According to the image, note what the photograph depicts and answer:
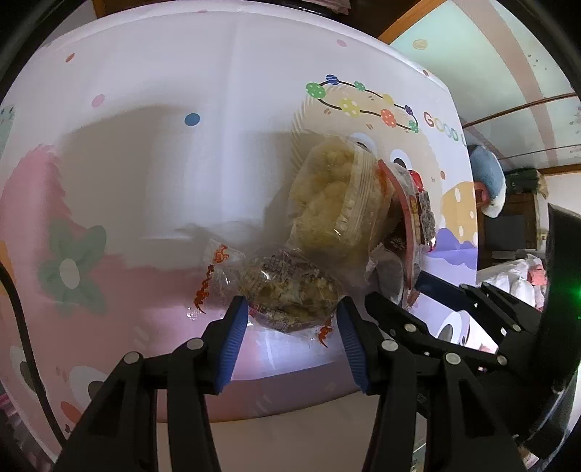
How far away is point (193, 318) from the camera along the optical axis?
0.391ft

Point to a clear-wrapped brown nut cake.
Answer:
(290, 290)

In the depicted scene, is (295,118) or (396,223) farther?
(295,118)

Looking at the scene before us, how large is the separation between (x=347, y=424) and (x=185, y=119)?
0.777ft

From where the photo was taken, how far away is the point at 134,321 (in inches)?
4.22

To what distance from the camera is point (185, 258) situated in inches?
4.64

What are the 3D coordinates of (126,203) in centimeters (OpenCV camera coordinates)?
(-9.7, -2.5, 10.5)

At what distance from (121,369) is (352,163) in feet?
0.46

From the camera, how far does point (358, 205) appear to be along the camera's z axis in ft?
0.36

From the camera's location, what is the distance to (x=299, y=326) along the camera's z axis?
10.8 centimetres

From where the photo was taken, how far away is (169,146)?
0.11 metres

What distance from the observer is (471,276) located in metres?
0.21

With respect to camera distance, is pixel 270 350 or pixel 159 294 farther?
pixel 270 350

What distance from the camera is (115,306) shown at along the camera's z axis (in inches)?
4.06

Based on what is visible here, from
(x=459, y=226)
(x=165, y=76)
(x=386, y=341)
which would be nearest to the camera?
(x=386, y=341)

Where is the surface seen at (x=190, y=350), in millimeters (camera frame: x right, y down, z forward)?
(-36, 38, 69)

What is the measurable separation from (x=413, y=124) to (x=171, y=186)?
0.22 metres

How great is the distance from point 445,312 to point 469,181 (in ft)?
0.56

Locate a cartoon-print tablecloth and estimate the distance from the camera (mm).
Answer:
(145,108), 105 mm
